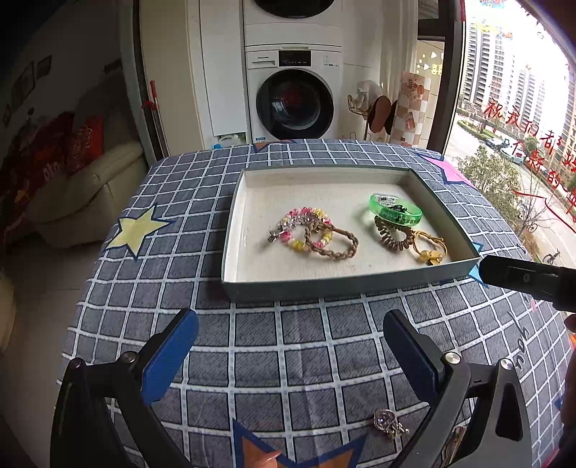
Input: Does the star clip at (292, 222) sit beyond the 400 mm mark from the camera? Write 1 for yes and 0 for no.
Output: 0
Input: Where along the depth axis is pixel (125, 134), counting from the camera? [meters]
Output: It's roughly 0.963 m from the lens.
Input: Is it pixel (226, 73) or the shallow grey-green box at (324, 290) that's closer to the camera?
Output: I'd say the shallow grey-green box at (324, 290).
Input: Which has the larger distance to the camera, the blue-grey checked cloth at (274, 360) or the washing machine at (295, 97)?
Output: The washing machine is the more distant one.
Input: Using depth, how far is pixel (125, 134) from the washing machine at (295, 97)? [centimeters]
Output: Best guess: 107.7 cm.
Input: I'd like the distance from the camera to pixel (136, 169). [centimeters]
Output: About 98.3 cm.
